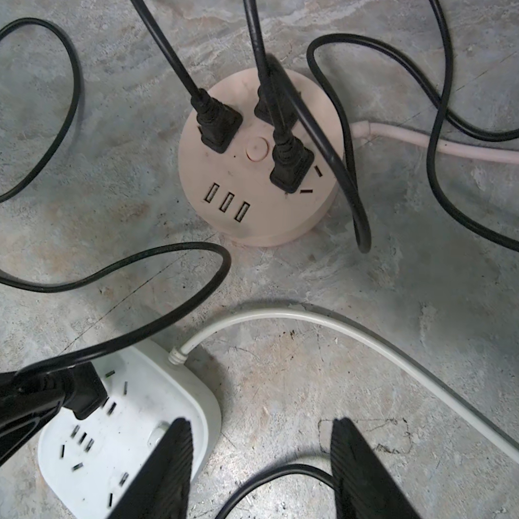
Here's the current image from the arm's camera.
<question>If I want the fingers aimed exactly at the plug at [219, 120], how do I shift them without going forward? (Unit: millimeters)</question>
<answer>Left by 23 millimeters and up by 65 millimeters.</answer>
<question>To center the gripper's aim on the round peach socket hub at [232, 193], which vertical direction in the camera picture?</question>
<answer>Up.</answer>
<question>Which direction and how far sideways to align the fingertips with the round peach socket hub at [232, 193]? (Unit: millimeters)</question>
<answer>Left by 16 millimeters.</answer>
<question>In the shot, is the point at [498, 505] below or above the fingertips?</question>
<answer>Below.</answer>
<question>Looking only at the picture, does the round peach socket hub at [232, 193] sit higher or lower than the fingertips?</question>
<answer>Higher.</answer>
